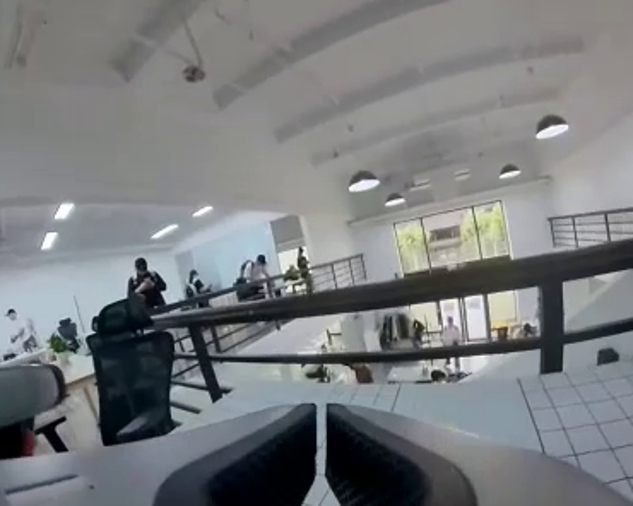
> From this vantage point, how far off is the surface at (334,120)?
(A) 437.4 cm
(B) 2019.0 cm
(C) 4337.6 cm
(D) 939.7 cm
(A) 437.4 cm
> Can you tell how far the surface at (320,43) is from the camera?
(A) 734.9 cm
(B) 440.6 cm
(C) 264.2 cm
(C) 264.2 cm
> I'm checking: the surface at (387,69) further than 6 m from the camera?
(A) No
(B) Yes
(A) No
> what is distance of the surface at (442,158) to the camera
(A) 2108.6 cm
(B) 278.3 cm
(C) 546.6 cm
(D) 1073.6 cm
(C) 546.6 cm
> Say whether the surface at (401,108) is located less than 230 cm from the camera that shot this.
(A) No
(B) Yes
(A) No
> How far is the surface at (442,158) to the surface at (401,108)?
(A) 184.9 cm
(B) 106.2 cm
(A) 184.9 cm
